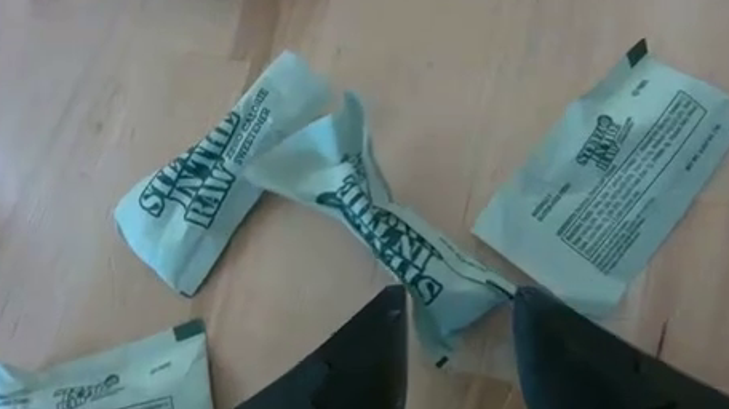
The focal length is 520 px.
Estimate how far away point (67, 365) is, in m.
0.118
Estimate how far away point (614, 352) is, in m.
0.074
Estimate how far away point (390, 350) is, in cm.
7.7
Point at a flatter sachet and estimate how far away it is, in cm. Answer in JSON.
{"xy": [579, 219], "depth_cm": 11.5}
